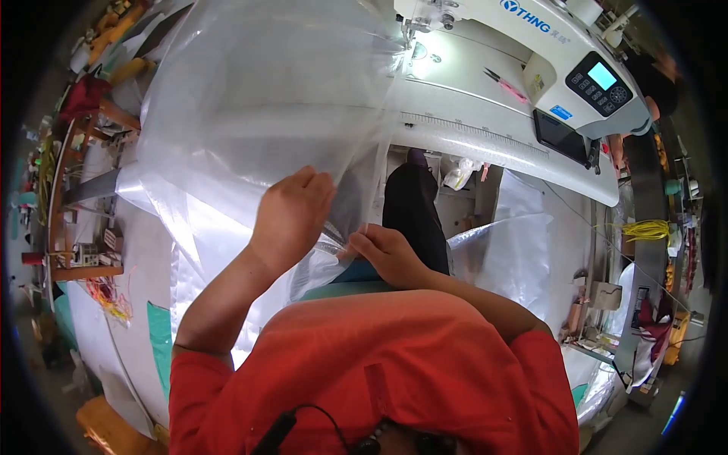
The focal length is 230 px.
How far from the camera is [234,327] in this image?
0.246 metres

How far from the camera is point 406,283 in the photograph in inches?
11.19

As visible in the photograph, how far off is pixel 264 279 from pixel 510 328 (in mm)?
301

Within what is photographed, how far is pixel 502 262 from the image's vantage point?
703mm

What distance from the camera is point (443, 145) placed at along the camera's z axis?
0.325m

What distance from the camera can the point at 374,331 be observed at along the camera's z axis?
0.627ft

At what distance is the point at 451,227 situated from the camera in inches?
39.74

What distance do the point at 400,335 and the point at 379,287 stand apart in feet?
0.411

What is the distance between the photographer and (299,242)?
22.1 centimetres

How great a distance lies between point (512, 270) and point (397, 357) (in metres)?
0.708

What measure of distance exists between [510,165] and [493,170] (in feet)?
2.344

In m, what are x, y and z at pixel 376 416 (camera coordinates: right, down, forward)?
(0.012, 0.136, 0.137)

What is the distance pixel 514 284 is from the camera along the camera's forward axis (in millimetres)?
669

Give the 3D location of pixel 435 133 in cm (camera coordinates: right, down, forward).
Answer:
(11.2, -15.3, 31.2)

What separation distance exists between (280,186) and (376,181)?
0.133m

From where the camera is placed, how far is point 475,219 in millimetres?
960

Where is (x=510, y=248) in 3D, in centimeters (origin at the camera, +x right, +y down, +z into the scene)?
(52.0, 4.3, 68.9)
